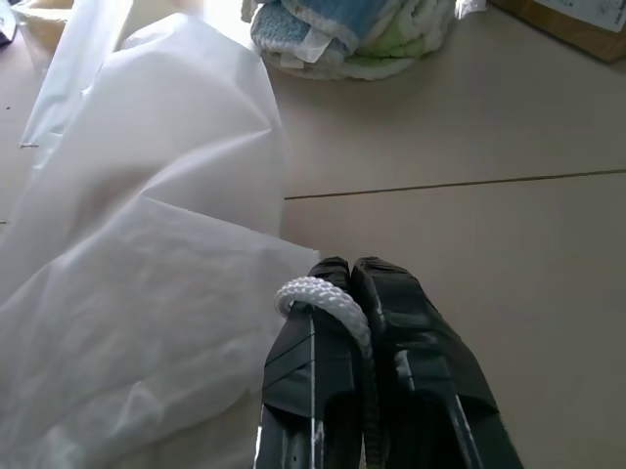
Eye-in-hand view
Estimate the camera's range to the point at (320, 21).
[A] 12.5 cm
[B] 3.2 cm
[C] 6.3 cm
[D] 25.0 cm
D
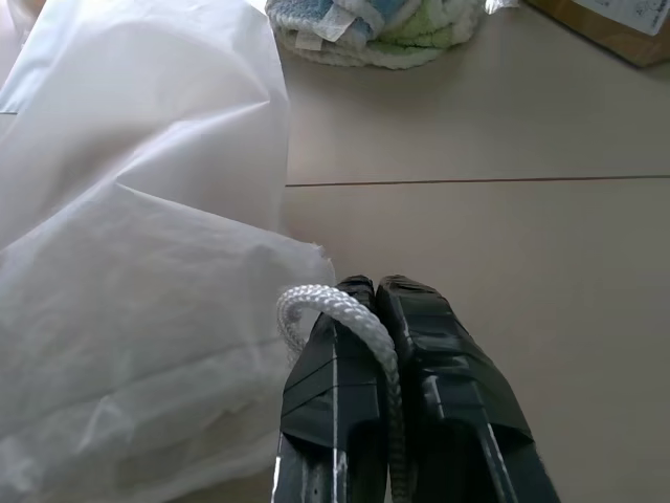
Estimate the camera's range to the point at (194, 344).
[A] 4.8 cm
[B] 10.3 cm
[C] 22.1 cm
B
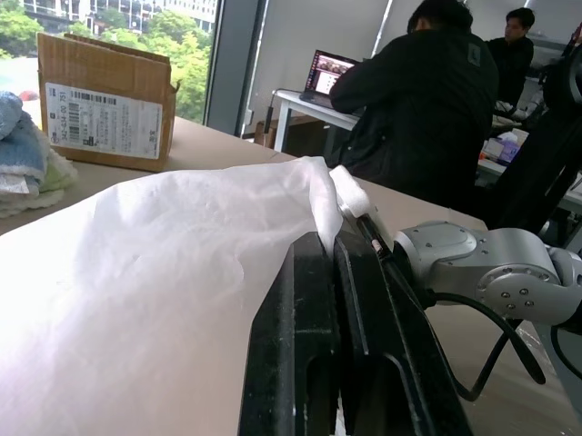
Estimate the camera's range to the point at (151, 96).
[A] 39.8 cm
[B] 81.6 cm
A
